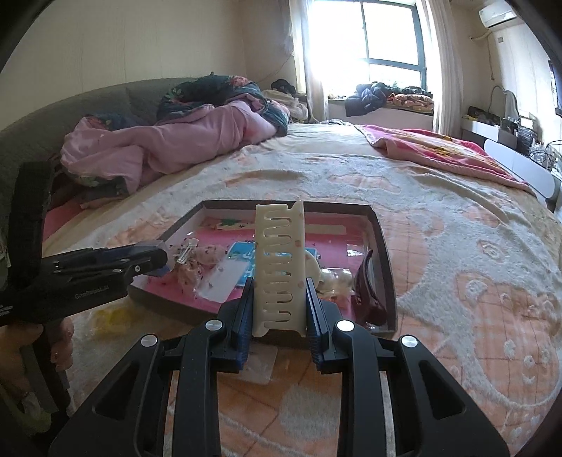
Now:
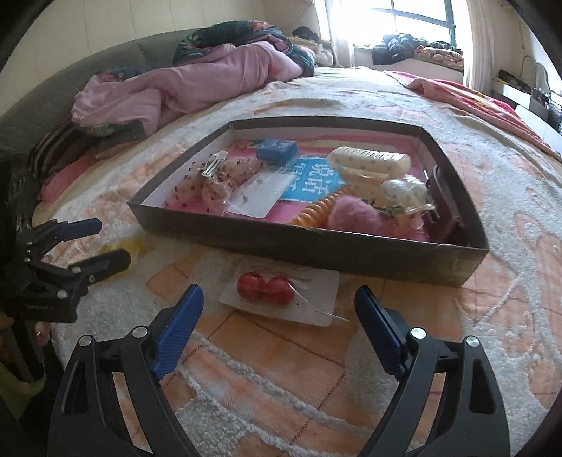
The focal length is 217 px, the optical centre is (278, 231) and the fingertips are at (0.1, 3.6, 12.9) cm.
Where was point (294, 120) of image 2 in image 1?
[257, 204]
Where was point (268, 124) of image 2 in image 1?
[236, 206]
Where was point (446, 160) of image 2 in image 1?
[382, 241]
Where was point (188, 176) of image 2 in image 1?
[166, 258]
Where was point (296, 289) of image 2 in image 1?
[247, 358]
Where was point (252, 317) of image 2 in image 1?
[218, 377]
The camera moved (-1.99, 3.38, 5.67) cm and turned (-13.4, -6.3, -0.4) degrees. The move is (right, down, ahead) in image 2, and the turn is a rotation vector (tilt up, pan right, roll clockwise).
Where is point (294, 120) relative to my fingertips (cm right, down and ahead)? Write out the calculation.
Same point in image 1: (257, 204)
Lens distortion: too large to triangulate
Depth by eye ≈ 28.7 cm
Right of the camera ≈ 2.3 cm
Down from the camera ≈ -16.3 cm
From the fingertips = (right, down, depth) - fingertips = (2.3, -16.3, 28.7) - (0.1, 3.6, 12.9) = (2.2, -19.9, 15.8) cm
Between the fingers? no
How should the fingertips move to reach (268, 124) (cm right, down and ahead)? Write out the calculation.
Same point in image 1: (236, 206)
Lens distortion: too large to triangulate
Depth by eye ≈ 30.3 cm
Right of the camera ≈ -1.5 cm
Down from the camera ≈ -16.3 cm
From the fingertips = (right, down, depth) - fingertips = (-1.5, -16.3, 30.3) - (0.1, 3.6, 12.9) = (-1.6, -19.9, 17.4) cm
Between the fingers? no
